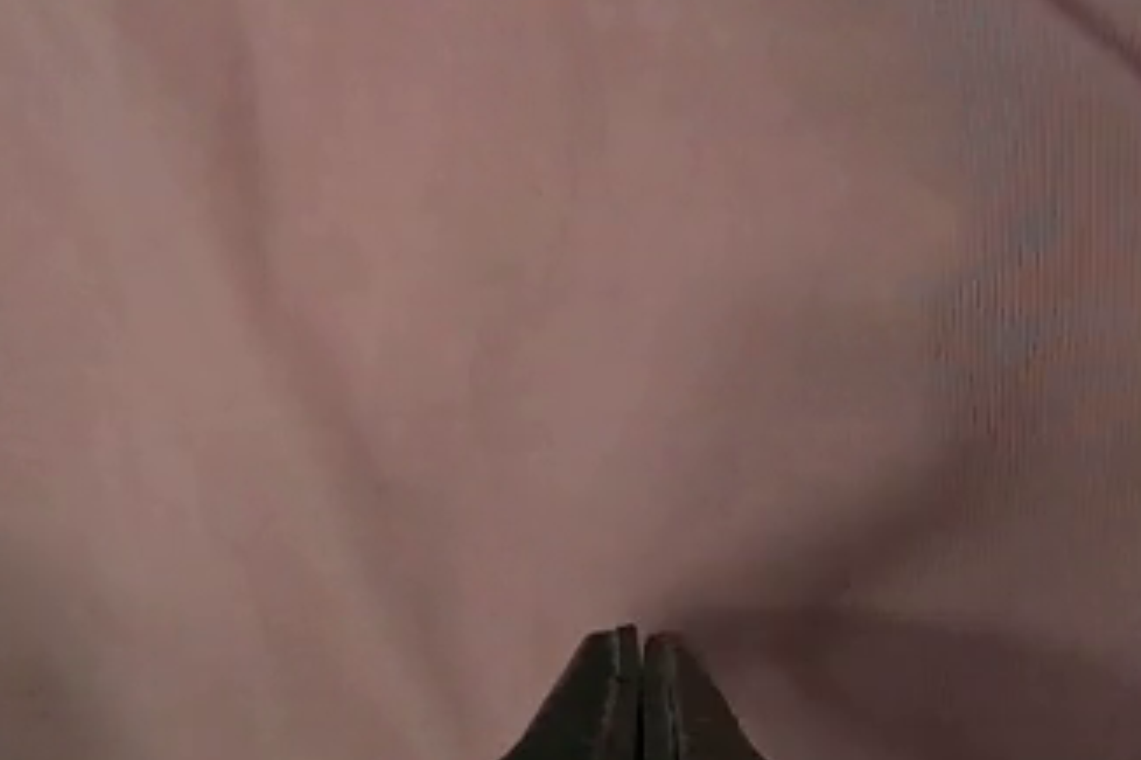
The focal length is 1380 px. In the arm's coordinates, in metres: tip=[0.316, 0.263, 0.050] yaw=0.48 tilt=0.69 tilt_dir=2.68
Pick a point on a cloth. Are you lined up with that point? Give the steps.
Cloth: pixel (1002, 187)
Spot straight below the gripper: (696, 615)
Error right in the picture ≈ 0.029 m
Error up in the picture ≈ 0.050 m
Picture right, in the arm's axes = (cos(yaw), sin(yaw)) = (cos(0.48), sin(0.48)) = (0.887, 0.462)
Picture up, in the arm's axes = (-sin(yaw), cos(yaw)) = (-0.462, 0.887)
Move = error right · picture right + error up · picture up = 0.029 · (0.887, 0.462) + 0.050 · (-0.462, 0.887) = (0.003, 0.058) m
New position = tip + move = (0.316, 0.263) + (0.003, 0.058) = (0.319, 0.321) m
Length of the move = √(0.003² + 0.058²) = 0.058 m
Lined up (within 0.02 m)? 0.058 ≥ 0.02, so no
